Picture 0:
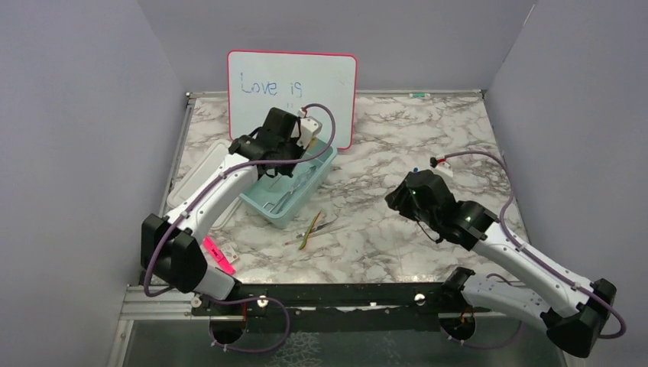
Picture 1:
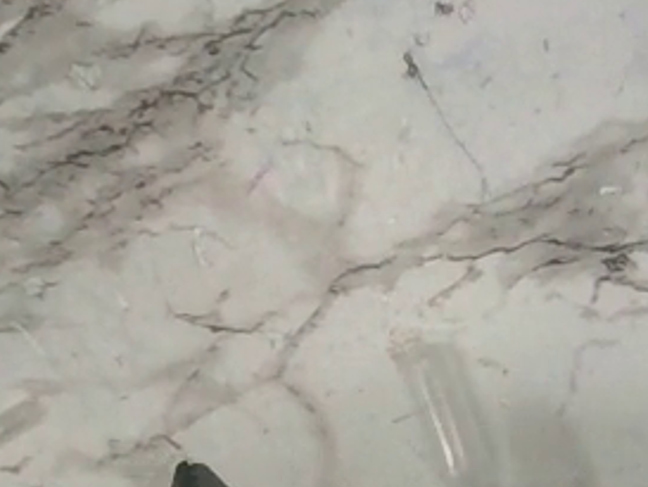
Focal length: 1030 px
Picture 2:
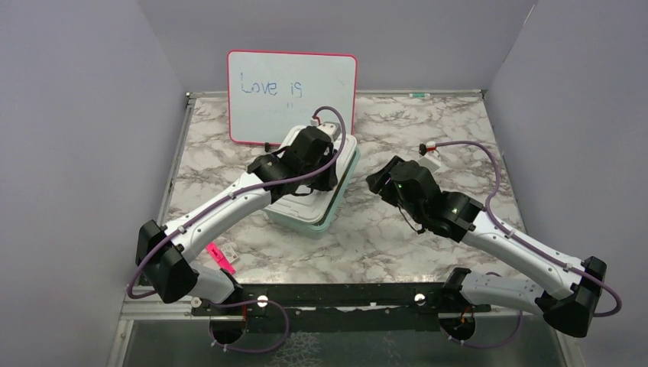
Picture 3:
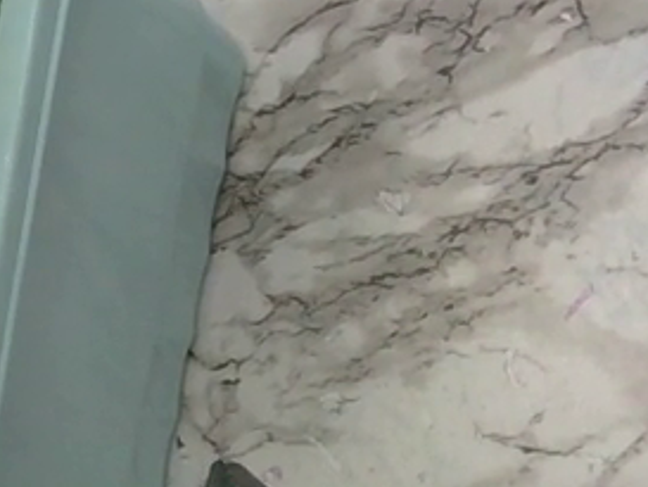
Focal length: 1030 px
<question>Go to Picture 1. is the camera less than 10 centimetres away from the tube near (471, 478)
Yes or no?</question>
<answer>No.</answer>
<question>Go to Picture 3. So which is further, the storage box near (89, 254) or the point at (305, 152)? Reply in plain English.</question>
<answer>My answer is the point at (305, 152).</answer>
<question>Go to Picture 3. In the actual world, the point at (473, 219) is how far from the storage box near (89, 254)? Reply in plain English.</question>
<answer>It comes to 12 centimetres.</answer>
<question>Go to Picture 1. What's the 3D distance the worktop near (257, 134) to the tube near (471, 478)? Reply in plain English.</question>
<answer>Approximately 11 centimetres.</answer>
